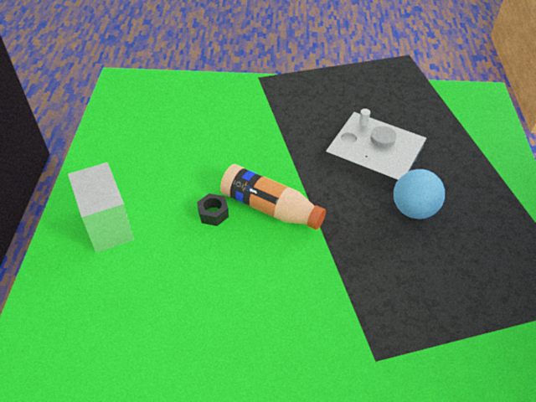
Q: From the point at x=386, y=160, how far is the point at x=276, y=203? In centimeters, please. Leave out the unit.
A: 20
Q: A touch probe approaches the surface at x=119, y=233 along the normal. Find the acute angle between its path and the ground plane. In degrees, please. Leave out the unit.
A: 0
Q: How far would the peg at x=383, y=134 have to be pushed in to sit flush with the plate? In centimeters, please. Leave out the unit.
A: 1
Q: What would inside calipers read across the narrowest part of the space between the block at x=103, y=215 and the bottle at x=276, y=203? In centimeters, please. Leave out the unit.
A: 13
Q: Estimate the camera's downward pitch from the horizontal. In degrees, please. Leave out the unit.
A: 49
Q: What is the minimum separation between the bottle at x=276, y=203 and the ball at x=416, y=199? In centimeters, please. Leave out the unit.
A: 10
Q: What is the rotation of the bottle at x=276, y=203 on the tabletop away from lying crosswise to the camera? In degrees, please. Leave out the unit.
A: 30
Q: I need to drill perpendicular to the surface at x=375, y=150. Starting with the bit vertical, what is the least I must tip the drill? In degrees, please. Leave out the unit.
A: 2
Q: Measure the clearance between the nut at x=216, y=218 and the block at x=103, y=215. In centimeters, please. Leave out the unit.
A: 9
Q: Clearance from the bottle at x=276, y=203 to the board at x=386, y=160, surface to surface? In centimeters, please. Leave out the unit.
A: 11
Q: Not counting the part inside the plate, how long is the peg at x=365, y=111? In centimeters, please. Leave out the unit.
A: 2
